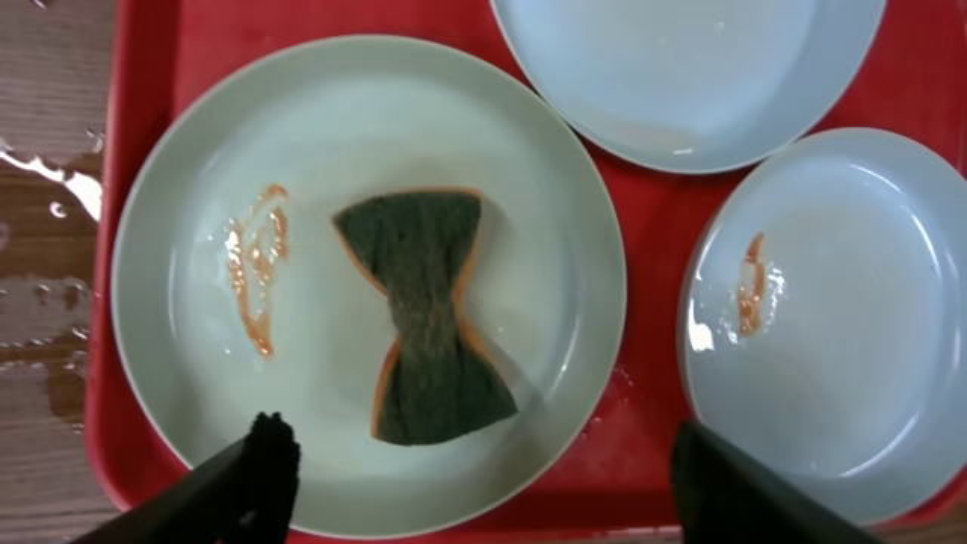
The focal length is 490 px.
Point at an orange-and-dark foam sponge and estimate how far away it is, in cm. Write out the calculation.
Location: (408, 231)
Edges: (404, 193), (448, 438)
Span in the image = sqrt((448 - 404)^2 + (438 - 193)^2) = 249 px
Real span ≈ 8.6 cm
Distance = focal length * real span / span in the image = 490 * 8.6 / 249 = 16.9 cm
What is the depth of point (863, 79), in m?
0.25
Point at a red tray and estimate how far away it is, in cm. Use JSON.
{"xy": [186, 43], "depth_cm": 18.4}
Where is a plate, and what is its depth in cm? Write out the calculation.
Location: (357, 118)
Edges: (149, 155), (590, 410)
Span in the image = sqrt((590 - 149)^2 + (410 - 155)^2) = 509 px
Real span ≈ 18.7 cm
Distance = focal length * real span / span in the image = 490 * 18.7 / 509 = 18.0 cm
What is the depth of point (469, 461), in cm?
20.6
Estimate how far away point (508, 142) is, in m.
0.20
